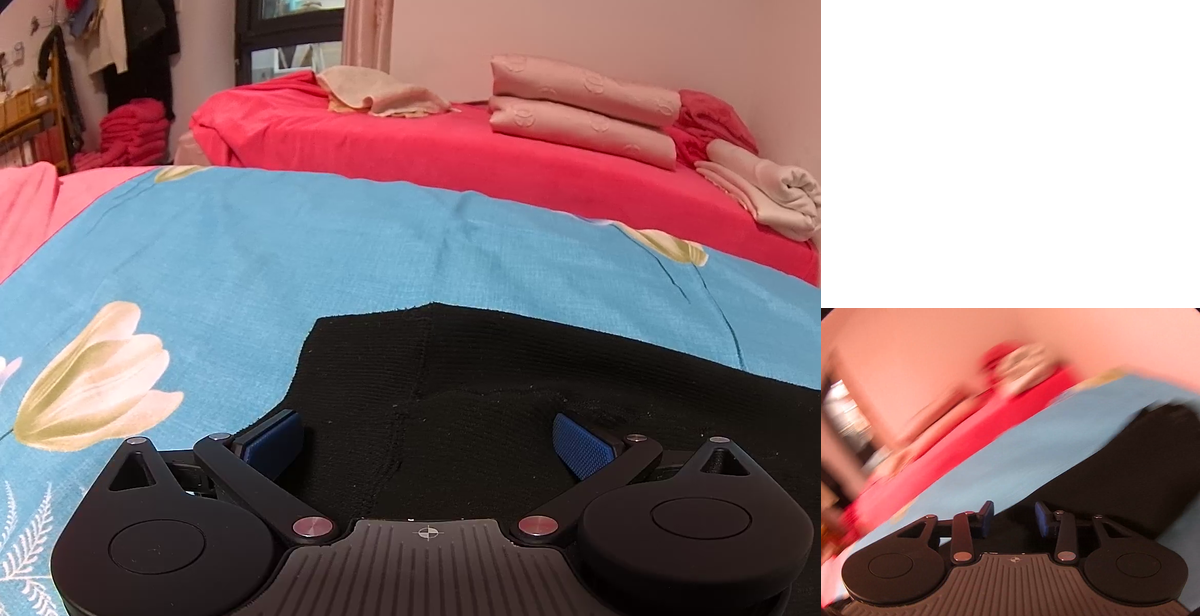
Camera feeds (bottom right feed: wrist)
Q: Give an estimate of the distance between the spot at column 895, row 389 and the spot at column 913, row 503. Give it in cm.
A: ~127.6 cm
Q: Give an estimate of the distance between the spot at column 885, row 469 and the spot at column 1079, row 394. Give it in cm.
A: ~135.4 cm
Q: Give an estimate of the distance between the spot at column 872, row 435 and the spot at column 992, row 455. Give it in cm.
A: ~169.2 cm
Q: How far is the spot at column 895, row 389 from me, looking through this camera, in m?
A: ~1.146 m
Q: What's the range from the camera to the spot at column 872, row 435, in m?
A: ~1.305 m
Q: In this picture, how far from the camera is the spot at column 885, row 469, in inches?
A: ~42.4 in
